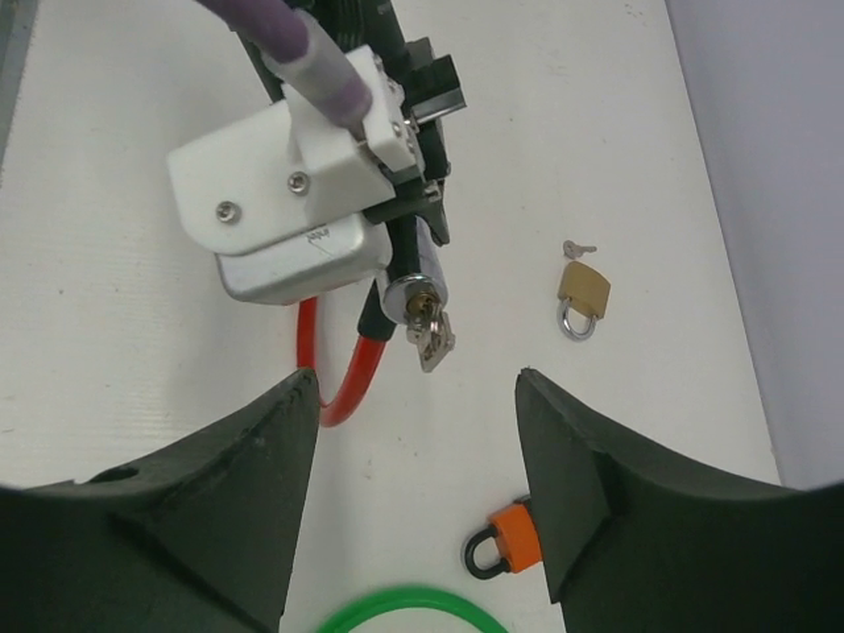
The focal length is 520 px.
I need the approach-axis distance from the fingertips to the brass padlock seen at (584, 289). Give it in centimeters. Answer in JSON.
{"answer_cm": 24.4}
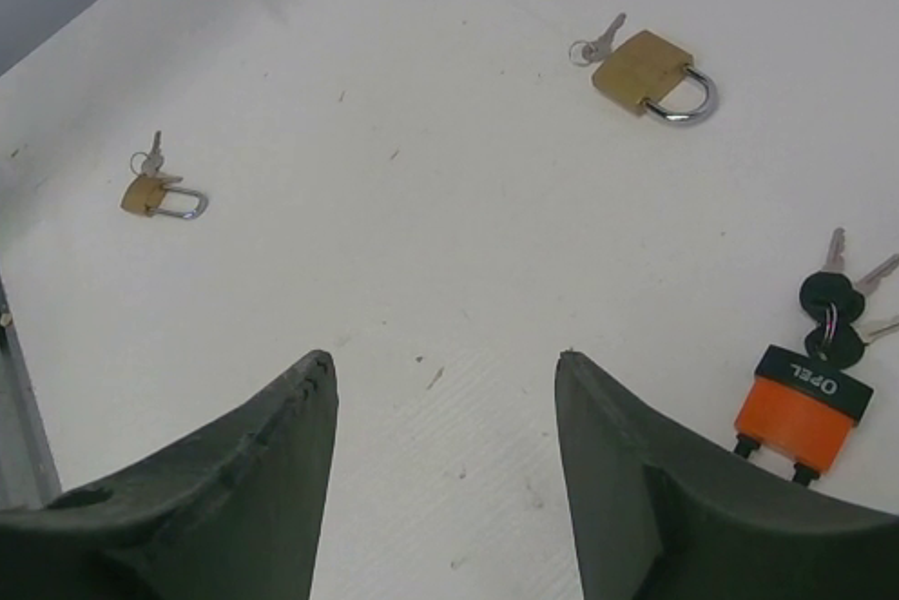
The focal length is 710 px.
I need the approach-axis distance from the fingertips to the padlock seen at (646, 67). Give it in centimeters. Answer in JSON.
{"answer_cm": 28.6}
